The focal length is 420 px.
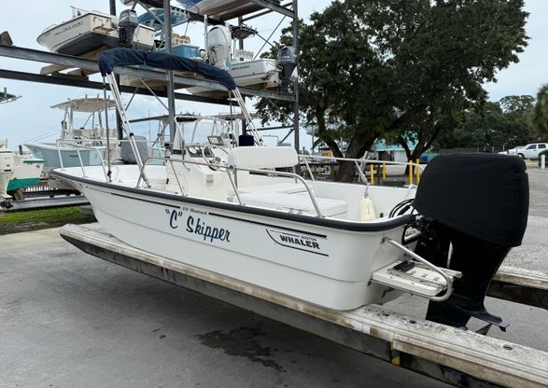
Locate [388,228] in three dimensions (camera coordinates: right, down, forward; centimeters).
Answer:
(68, 21, 251)

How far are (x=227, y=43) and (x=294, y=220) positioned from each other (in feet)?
29.0

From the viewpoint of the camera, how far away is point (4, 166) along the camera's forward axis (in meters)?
10.8

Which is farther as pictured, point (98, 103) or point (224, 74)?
point (98, 103)

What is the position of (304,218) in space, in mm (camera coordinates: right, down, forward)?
(193, 155, 2640)

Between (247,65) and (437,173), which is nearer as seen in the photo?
(437,173)

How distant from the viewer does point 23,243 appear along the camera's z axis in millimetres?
7297

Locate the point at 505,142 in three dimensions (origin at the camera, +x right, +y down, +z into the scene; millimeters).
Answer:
(27774, -6216, 50667)

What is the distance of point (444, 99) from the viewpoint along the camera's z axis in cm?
1571

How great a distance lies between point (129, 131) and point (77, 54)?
535cm

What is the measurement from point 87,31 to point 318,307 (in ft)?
24.4

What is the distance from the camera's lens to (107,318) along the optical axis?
4007 mm

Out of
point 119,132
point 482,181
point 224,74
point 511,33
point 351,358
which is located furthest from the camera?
point 511,33

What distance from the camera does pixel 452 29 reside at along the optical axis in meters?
14.6

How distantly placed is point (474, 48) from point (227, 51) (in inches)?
343

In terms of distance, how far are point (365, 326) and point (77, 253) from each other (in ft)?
18.2

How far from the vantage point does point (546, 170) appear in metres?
22.9

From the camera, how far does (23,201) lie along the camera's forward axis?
990cm

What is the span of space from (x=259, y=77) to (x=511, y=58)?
1031cm

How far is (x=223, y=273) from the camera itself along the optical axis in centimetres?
329

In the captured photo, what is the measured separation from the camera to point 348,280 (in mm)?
2550

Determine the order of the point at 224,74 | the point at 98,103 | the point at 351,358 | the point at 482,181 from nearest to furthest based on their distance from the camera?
the point at 482,181, the point at 351,358, the point at 224,74, the point at 98,103

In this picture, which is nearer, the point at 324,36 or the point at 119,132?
the point at 119,132
